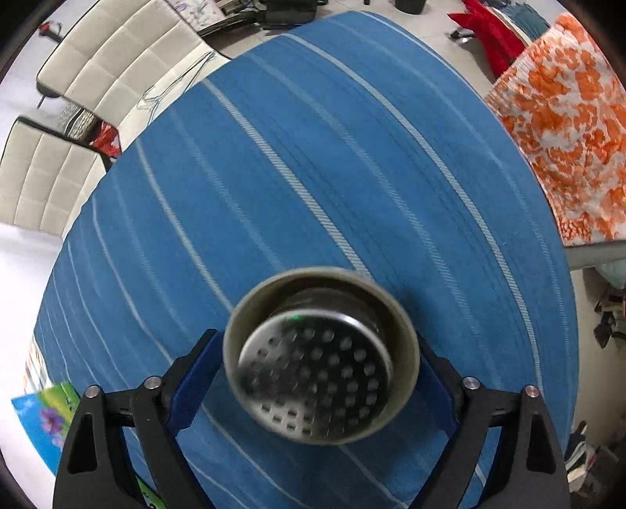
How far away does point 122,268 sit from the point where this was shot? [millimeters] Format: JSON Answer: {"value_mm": 136}
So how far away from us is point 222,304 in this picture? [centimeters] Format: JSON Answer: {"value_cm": 12.4}
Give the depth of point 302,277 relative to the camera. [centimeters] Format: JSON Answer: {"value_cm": 8.7}
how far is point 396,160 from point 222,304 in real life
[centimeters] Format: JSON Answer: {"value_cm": 11.8}
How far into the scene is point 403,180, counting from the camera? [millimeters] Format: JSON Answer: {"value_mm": 107}
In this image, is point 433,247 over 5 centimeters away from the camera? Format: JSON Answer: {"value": true}
